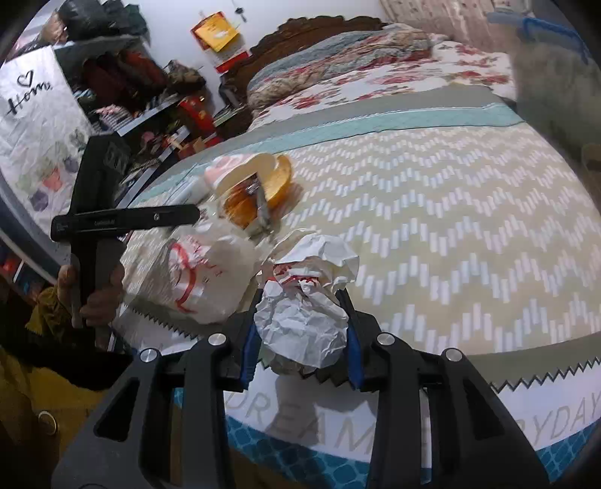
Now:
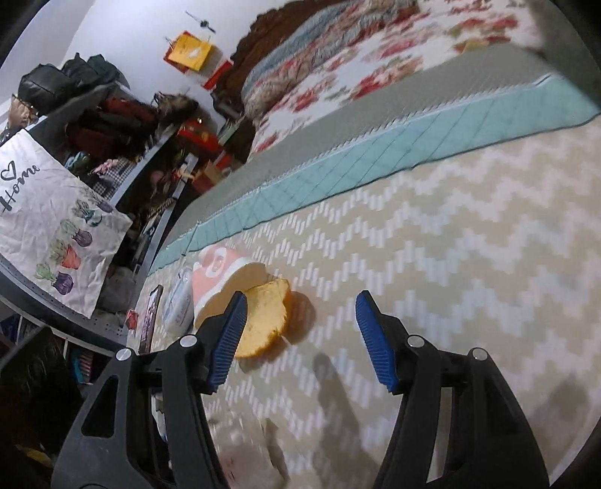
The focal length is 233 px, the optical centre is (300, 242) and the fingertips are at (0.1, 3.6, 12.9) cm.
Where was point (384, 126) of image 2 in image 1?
[368, 115]
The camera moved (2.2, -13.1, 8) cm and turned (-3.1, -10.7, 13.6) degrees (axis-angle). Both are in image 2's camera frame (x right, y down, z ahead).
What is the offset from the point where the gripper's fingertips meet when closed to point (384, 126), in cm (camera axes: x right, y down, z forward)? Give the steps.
In image 1: (368, 115)
Lens distortion: too large to triangulate
Depth by eye ≈ 23.0 cm
Right of the camera ≈ 9.7 cm
Down from the camera ≈ -13.2 cm
Offset = (right, down, depth) − fingertips = (9.7, -13.2, 23.0) − (0.1, 3.6, 12.9) = (9.6, -16.8, 10.1) cm
Would closing now pinch that exact spot? no
